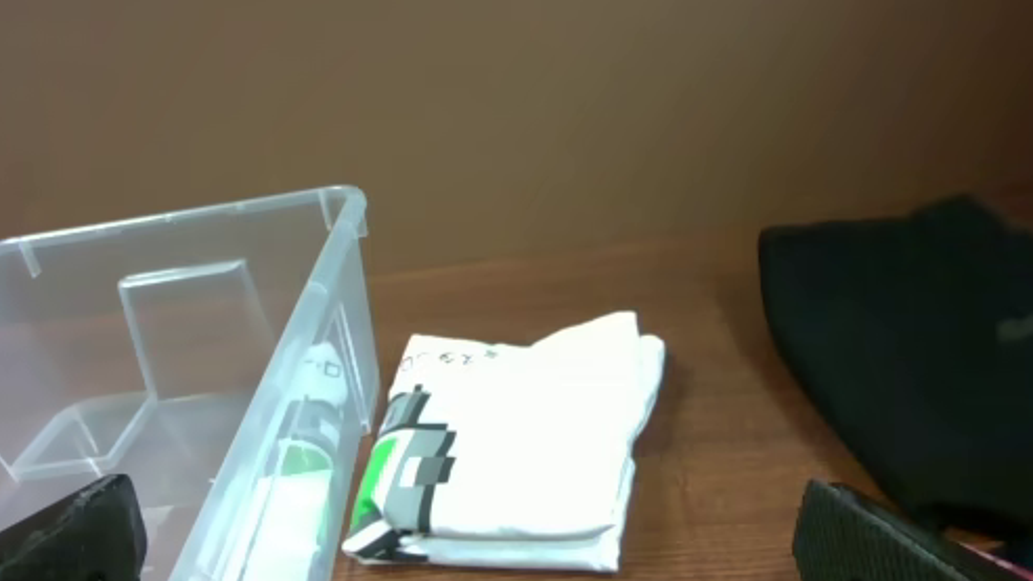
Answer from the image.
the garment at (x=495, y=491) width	5 in
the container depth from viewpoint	19 in
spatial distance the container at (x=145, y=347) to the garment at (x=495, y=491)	12 in
